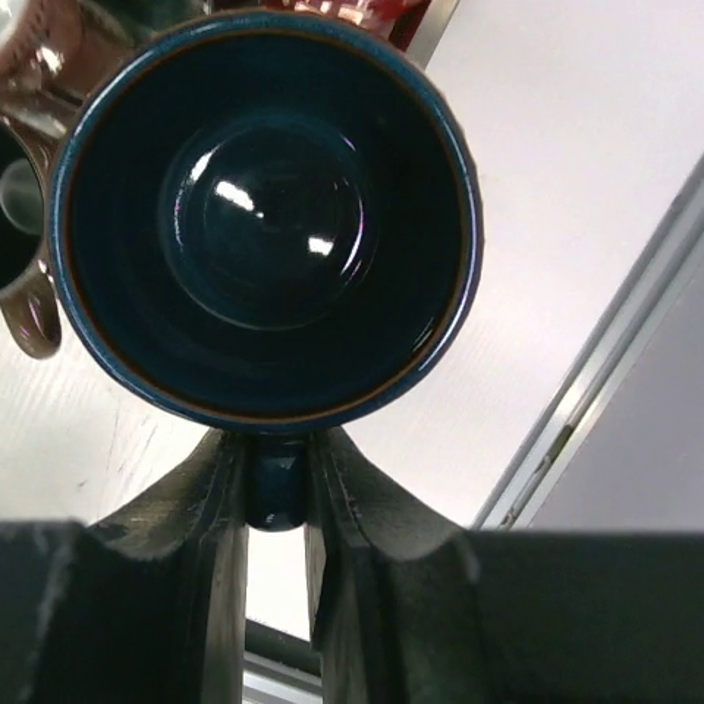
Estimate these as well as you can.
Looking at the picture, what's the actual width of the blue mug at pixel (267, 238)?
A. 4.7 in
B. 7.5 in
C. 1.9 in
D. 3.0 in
D.
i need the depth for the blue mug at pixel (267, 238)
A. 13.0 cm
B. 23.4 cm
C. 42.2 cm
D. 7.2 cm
A.
